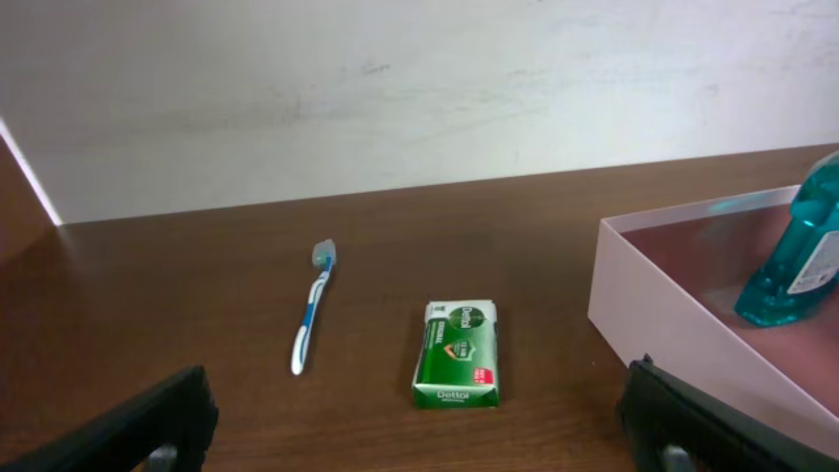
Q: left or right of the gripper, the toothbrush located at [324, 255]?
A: Left
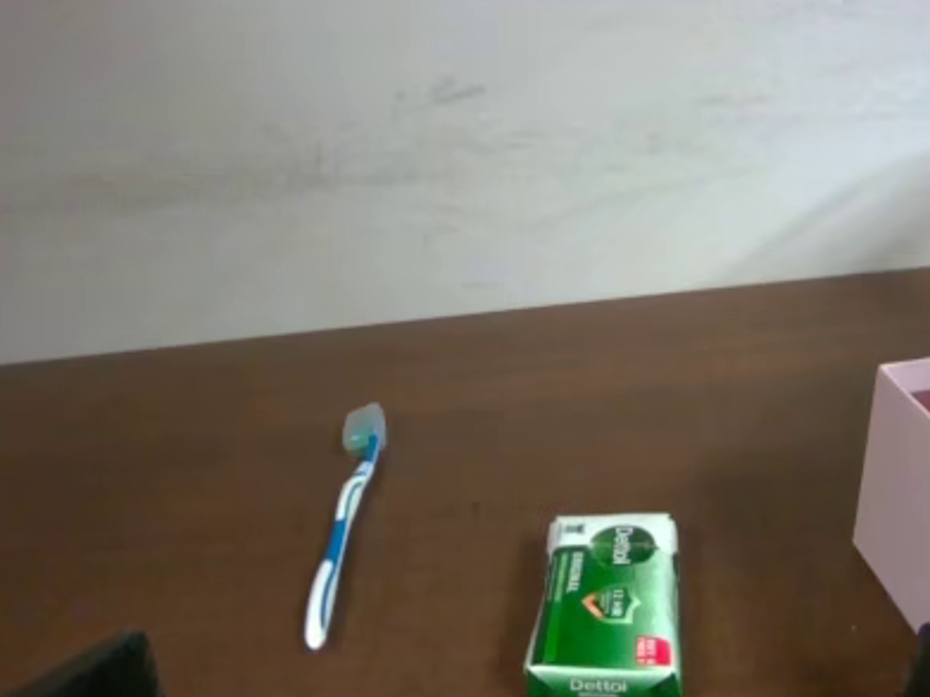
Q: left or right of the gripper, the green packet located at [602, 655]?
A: Right
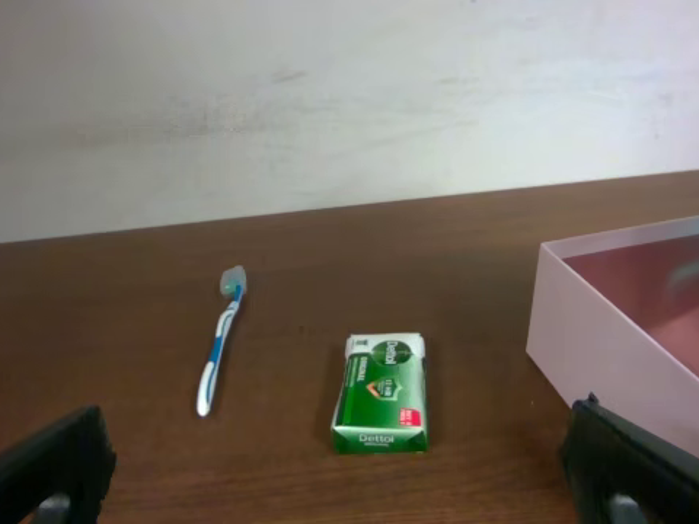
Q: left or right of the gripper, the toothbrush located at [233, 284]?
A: Left
